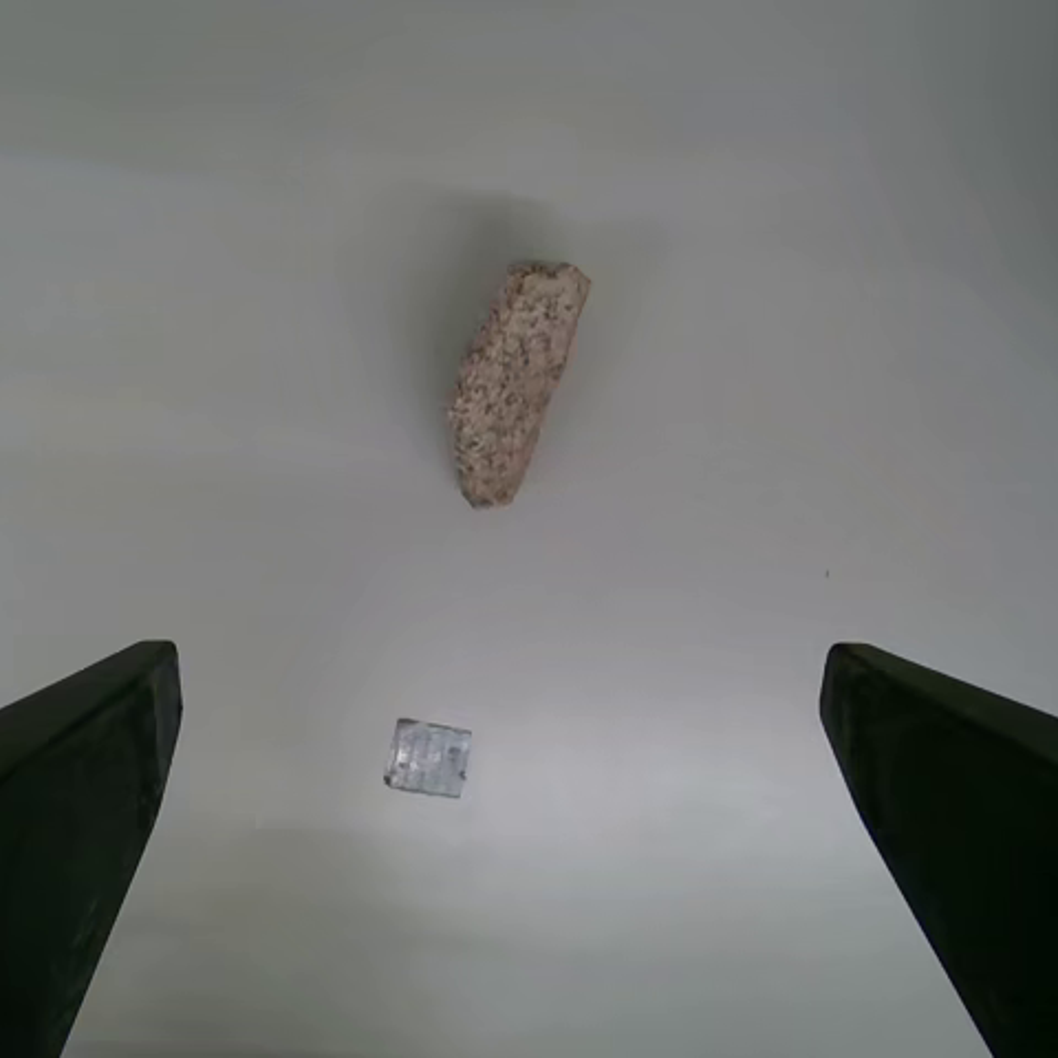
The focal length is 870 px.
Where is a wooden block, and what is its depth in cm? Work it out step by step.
Position in the image: (516, 358)
Endpoints: (465, 495), (551, 264)
Size in pixels = √((551 - 465)² + (495 - 264)²) = 246 px
Physical size ≈ 6.6 cm
Distance from the camera = focal length · physical size / size in pixels = 870 · 6.6 / 246 = 23.3 cm
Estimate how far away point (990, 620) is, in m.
0.273
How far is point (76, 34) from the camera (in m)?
0.229
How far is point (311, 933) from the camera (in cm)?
29.2
